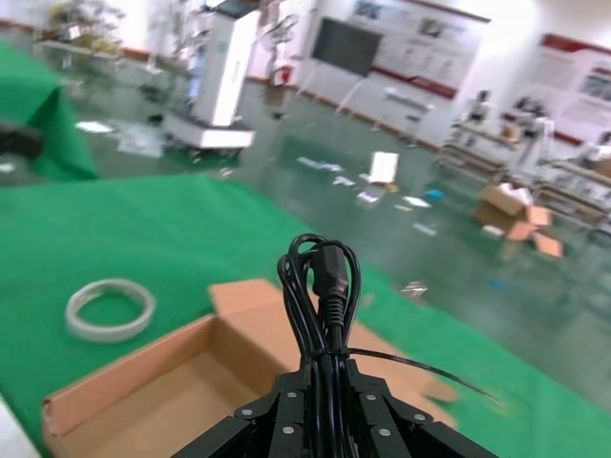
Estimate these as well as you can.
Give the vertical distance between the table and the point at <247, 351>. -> 3.5 cm.
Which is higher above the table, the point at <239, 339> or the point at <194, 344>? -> The point at <239, 339>.
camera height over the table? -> 34.0 cm.
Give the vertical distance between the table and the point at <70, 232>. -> 0.0 cm.
